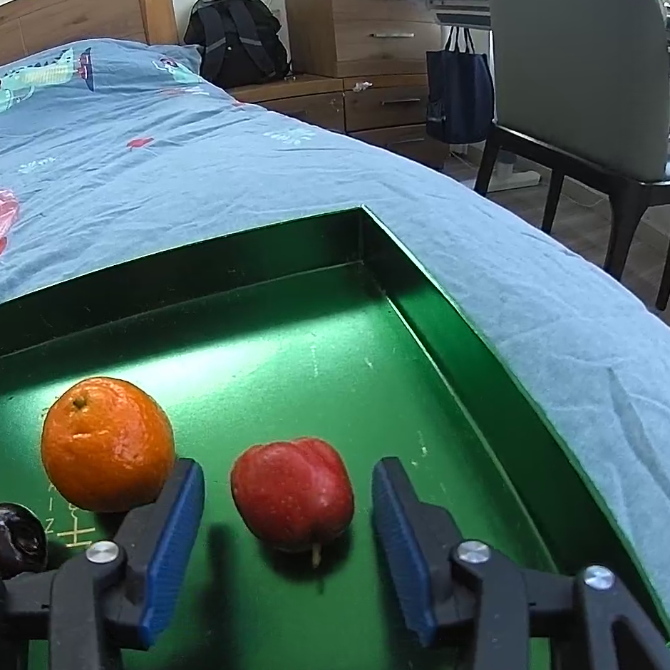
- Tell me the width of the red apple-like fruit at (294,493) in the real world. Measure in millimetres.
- ~35 mm
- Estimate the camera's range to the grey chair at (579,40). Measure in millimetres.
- ~491 mm
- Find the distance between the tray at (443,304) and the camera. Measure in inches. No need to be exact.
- ~6 in
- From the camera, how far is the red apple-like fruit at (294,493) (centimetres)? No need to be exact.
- ~11 cm
